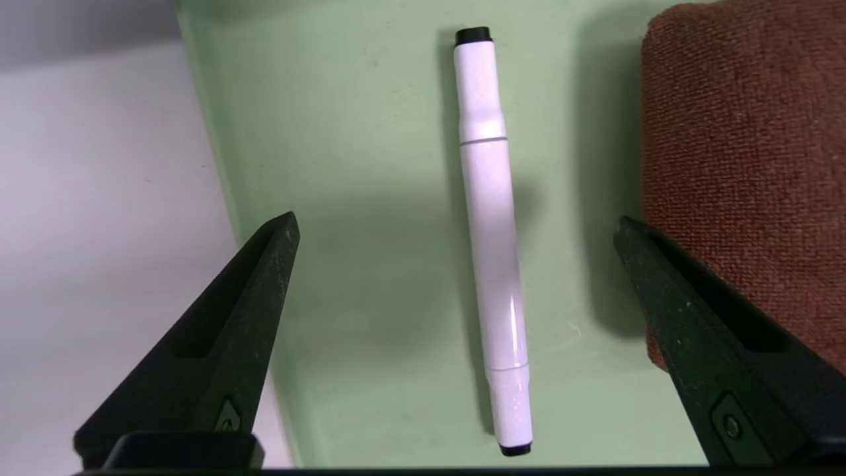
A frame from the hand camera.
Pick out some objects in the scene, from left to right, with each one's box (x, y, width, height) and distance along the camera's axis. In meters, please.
1. green tray: [178, 0, 527, 467], 0.154 m
2. white marker pen: [454, 27, 78, 429], 0.144 m
3. brown cloth: [642, 0, 204, 372], 0.114 m

